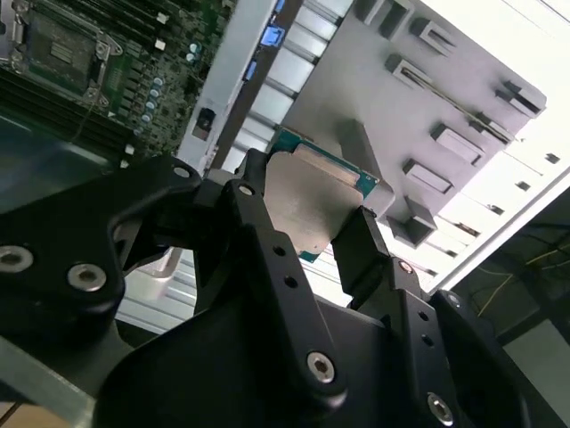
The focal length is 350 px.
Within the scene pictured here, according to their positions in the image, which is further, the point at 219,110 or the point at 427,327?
the point at 219,110

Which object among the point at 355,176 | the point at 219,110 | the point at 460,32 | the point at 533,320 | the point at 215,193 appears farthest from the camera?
the point at 533,320

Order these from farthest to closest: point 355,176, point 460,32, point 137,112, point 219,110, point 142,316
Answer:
point 142,316, point 137,112, point 460,32, point 219,110, point 355,176

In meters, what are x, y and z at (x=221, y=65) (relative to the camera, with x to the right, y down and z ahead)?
(-0.034, -0.079, 0.189)

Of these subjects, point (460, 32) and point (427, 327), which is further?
point (460, 32)

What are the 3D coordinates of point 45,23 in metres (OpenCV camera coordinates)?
(-0.215, -0.171, 0.316)

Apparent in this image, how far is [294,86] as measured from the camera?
1.174 feet

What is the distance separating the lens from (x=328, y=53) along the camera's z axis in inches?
13.24

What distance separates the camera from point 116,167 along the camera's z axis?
393mm

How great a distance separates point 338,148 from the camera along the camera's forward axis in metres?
0.388

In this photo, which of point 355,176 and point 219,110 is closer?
point 355,176

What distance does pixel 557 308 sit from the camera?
131.9cm

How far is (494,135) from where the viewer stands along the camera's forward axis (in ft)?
1.138

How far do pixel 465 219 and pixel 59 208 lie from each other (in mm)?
458

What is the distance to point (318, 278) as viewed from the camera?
506mm

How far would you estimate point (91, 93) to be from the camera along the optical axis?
0.349 m

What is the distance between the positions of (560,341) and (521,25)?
180.0 centimetres

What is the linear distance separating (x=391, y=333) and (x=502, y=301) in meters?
1.904

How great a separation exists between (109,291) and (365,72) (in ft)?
1.111

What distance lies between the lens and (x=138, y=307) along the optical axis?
0.551m

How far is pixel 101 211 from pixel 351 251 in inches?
3.67

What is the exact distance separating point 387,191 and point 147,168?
198 millimetres

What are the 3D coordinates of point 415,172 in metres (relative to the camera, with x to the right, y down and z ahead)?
(0.145, -0.043, 0.386)
